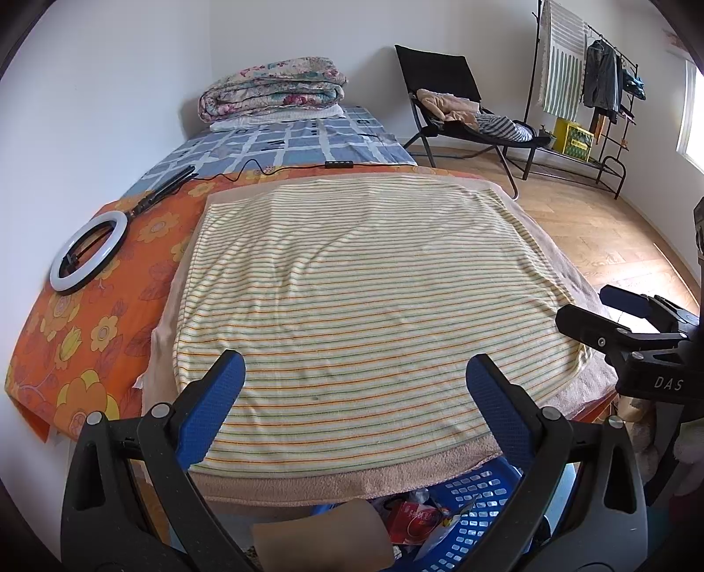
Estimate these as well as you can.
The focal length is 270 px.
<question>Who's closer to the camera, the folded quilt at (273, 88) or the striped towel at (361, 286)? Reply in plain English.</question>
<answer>Should be the striped towel.</answer>
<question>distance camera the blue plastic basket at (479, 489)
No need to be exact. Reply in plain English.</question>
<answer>256 mm from the camera.</answer>
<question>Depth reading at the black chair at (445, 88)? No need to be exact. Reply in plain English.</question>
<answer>1278 mm, roughly.</answer>
